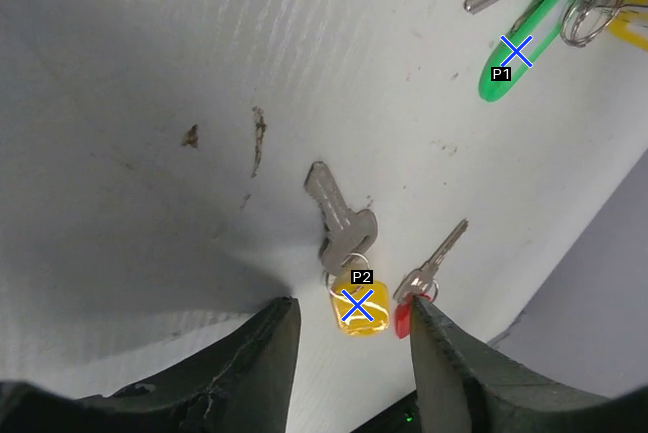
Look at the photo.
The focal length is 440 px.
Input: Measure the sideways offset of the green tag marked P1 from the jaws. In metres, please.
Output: 0.055 meters to the right
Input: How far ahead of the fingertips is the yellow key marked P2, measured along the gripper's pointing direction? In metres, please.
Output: 0.009 meters
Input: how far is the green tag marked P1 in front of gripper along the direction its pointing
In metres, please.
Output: 0.063 meters
